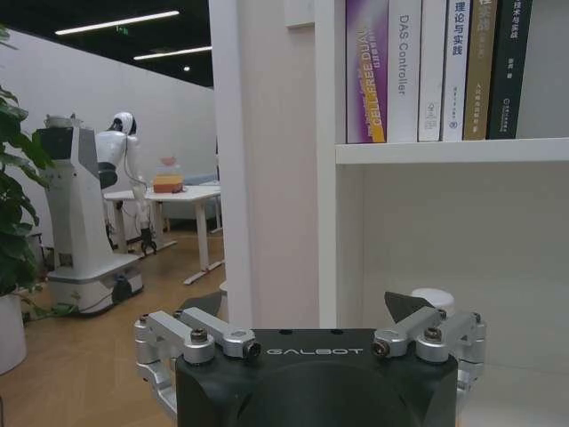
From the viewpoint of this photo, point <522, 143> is 28 cm away.
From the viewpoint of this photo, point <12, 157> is 178 cm away.
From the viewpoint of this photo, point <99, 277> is 236 cm away.
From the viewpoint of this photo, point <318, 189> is 34 cm away.
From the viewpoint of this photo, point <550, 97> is 46 cm away.
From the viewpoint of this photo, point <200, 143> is 534 cm away.
